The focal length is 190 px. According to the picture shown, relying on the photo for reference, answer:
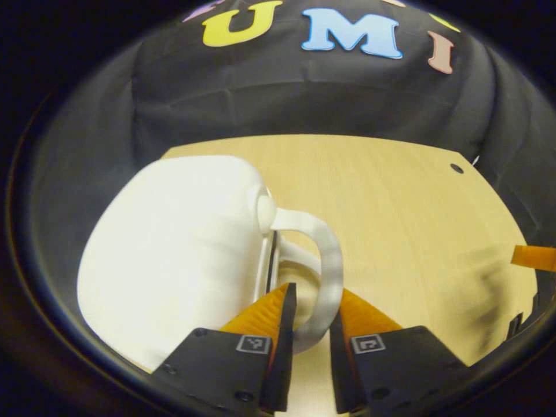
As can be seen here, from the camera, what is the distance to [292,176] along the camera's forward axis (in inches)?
17.11

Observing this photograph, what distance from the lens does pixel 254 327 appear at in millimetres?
92

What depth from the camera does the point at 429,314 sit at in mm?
164

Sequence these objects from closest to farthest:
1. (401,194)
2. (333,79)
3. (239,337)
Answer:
(239,337)
(401,194)
(333,79)

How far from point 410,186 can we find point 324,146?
28.5 centimetres

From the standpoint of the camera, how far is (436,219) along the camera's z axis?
283mm

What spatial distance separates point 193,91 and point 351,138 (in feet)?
2.583

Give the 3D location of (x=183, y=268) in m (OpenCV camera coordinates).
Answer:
(-0.072, 0.049, 0.120)

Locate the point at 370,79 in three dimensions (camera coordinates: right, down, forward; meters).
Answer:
(0.343, -0.610, 0.504)

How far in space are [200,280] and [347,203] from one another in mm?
313

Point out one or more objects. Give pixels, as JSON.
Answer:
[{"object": "white suitcase", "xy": [169, 255]}, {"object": "suitcase handle", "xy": [326, 260]}]

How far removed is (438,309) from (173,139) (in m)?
1.264

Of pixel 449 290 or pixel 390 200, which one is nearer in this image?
pixel 449 290

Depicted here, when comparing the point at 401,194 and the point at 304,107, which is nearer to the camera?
the point at 401,194

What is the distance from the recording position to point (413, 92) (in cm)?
48.0

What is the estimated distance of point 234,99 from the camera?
687 millimetres

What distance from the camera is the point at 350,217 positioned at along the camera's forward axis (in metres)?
0.325

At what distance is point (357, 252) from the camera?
10.73 inches
